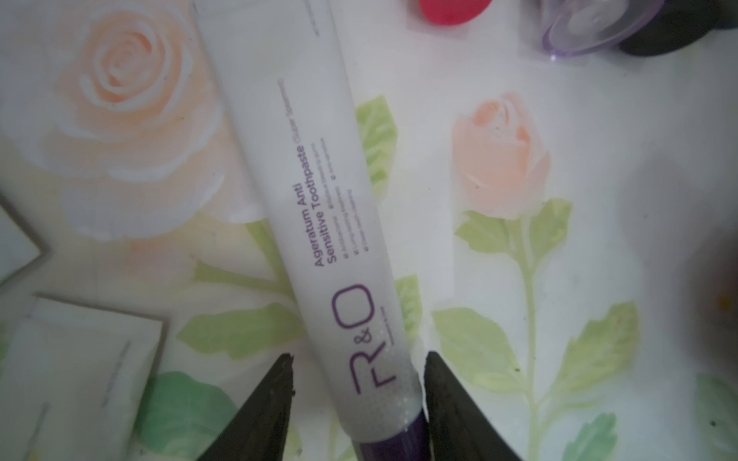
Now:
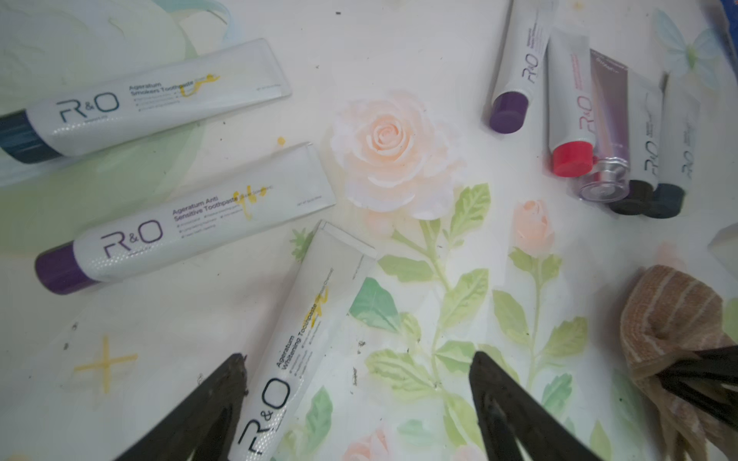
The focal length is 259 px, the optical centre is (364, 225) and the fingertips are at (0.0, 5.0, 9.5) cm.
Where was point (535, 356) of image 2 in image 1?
[538, 404]
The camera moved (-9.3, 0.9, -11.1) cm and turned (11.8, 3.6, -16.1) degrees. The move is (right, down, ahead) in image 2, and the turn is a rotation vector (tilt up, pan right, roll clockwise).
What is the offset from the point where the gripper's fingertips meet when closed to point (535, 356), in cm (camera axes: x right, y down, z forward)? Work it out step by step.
Match in image 1: (538, 404)
Lens distortion: small
With the camera's turn undone = (538, 404) rotated by (-11.8, -3.6, 16.1) degrees = (476, 538)
Shift in y = 538 - 356 = 182 px
Pixels from centre = 538 - 225 = 313 px
Depth = (focal length * move down - pixels from centre * move ahead) / shift = (259 * 0.9 - 313 * (-11.1)) / 182 = (233.1 - (-3474.3)) / 182 = 3707.4 / 182 = 20.4 cm
Right of the camera: about 13.6 cm
Down from the camera: about 9.7 cm
Offset = (right, down, depth) - fingertips = (13.6, 9.7, 20.4) - (0.0, 5.0, 9.5) = (13.6, 4.7, 10.9) cm
Would the fingertips close on that exact spot? no
